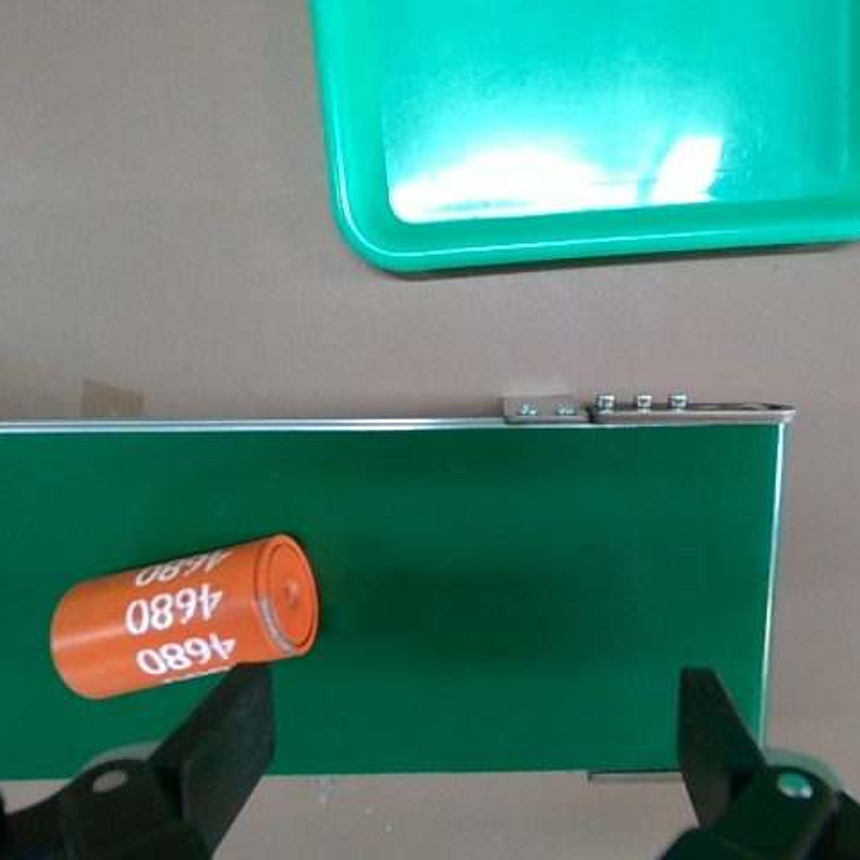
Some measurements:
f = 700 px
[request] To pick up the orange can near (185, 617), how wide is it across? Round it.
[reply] 4 centimetres
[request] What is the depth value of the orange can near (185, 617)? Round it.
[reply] 25 centimetres
